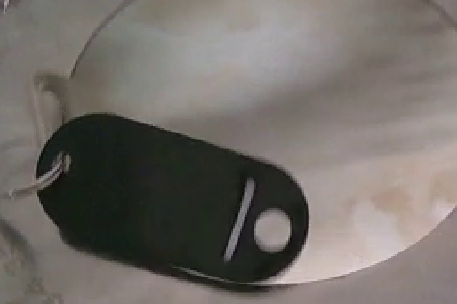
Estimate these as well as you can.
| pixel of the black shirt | Black shirt not found |
| object width the black tag at (x=171, y=194) | 1 inch |
